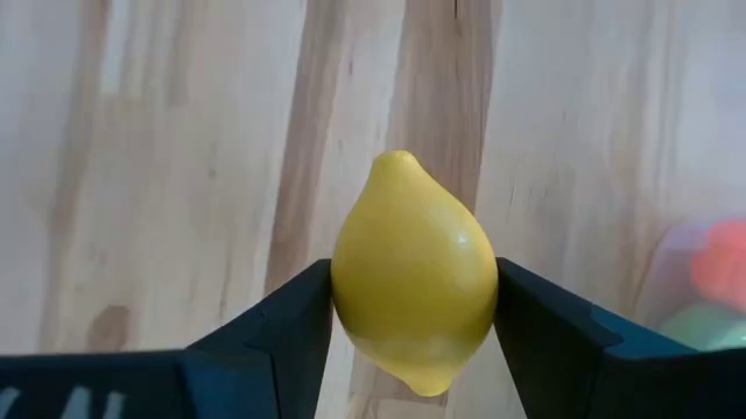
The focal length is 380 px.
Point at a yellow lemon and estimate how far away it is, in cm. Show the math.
Pixel: (413, 261)
Edge pixels: (345, 222), (488, 330)
Size in the image = √((488 - 345)² + (330 - 222)²) = 179 px
Actual size ≈ 4.4 cm
Depth = focal length · actual size / size in the image = 380 · 4.4 / 179 = 9.3 cm
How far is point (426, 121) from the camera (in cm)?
17.0
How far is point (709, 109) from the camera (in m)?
0.172
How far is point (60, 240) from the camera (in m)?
0.165
